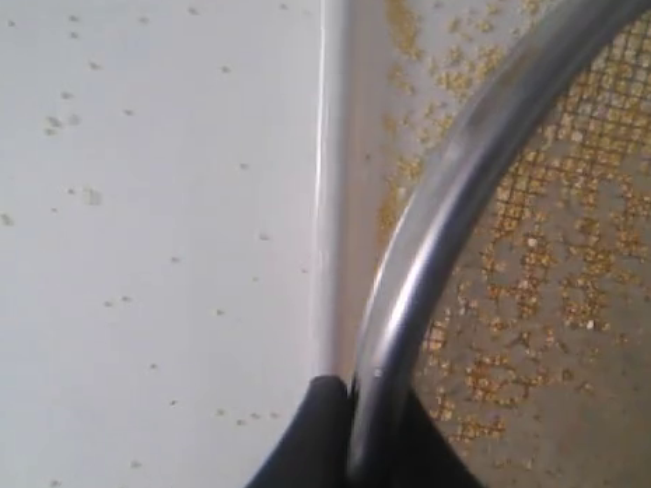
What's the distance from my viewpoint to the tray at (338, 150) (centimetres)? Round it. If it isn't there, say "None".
19

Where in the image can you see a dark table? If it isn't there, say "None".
None

